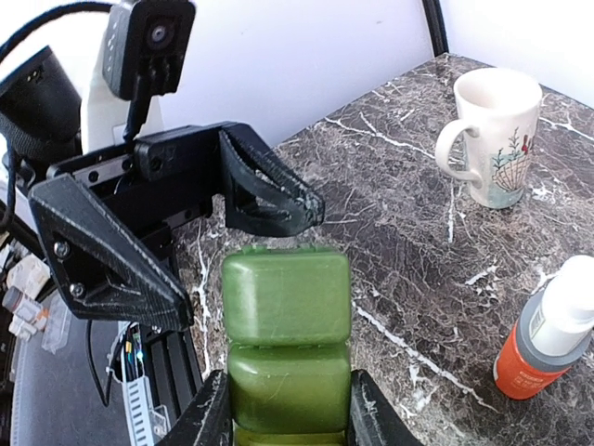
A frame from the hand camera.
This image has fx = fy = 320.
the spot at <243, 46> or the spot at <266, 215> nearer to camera spot at <266, 215>
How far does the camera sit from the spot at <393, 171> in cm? 42.3
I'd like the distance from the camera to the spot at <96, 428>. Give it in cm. 32.1
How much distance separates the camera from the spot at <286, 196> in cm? 16.2
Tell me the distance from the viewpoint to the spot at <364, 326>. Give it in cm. 30.1
